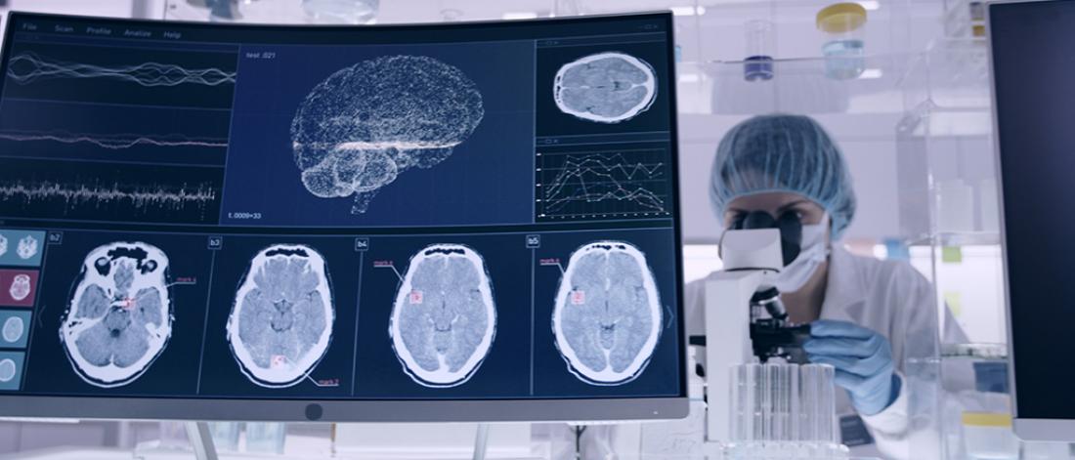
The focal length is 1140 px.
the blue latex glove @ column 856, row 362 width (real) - 0.1 meters
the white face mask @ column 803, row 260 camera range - 2.0 meters
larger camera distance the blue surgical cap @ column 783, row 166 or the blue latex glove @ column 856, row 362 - the blue surgical cap
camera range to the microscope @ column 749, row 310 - 1.4 meters
